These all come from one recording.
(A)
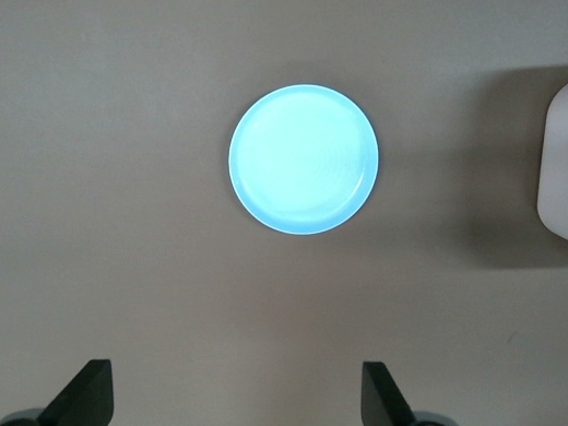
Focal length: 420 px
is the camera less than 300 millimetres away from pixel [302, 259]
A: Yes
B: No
B: No
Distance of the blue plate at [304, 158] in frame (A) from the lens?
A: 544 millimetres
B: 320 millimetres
A: 544 millimetres
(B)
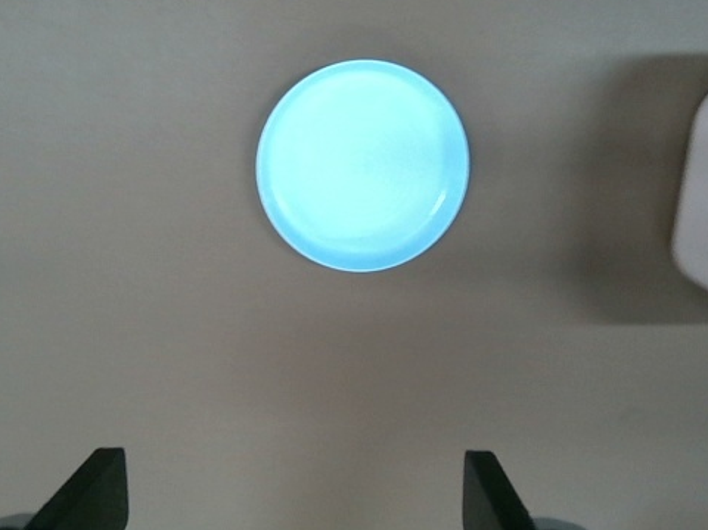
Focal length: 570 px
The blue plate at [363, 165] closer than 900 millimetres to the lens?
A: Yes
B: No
A: Yes
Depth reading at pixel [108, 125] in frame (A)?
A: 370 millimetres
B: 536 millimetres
B: 536 millimetres
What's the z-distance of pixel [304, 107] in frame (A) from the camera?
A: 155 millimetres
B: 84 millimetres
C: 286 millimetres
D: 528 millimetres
D: 528 millimetres
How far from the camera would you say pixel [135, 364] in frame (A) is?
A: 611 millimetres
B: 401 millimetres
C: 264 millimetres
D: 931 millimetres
A: 611 millimetres
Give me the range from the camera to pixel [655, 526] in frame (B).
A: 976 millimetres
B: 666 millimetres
B: 666 millimetres
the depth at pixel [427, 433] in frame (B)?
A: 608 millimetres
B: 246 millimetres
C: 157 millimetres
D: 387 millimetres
A: 608 millimetres
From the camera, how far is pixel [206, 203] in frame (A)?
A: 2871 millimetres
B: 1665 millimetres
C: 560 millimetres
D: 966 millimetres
C: 560 millimetres
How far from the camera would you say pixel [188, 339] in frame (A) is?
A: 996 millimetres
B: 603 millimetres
B: 603 millimetres
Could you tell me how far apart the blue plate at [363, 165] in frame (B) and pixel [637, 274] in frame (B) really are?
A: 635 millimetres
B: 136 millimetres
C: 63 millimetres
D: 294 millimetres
D: 294 millimetres
